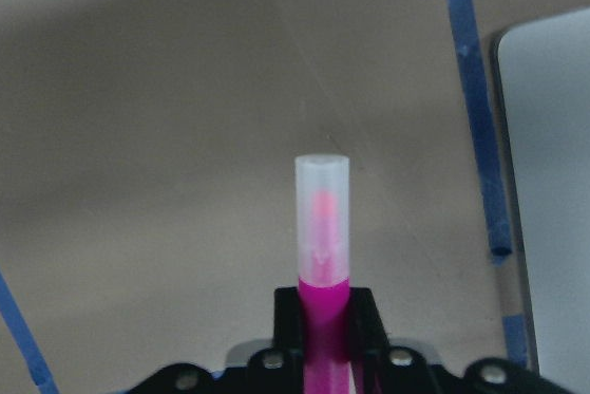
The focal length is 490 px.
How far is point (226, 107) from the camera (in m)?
0.21
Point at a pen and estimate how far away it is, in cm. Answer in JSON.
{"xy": [322, 174], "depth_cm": 13.8}
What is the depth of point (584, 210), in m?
0.21
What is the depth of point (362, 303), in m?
0.14
